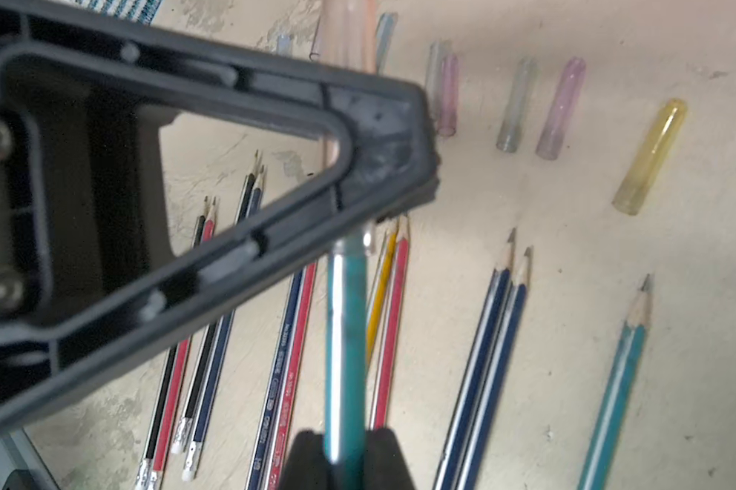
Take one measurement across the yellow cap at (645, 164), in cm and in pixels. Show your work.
Physical size: about 5.1 cm
Endpoints: (621, 213), (679, 98)
Size in the image = sqrt((679 - 621)^2 + (213 - 98)^2) = 129 px
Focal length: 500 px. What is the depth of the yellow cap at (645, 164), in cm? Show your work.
Depth = focal length * physical size / size in the image = 500 * 5.1 / 129 = 19.8 cm
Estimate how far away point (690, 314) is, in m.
0.182
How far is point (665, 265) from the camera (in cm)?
19.2
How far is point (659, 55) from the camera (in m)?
0.224
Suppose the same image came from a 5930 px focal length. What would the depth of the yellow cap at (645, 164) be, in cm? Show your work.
Depth = focal length * physical size / size in the image = 5930 * 5.1 / 129 = 234.4 cm
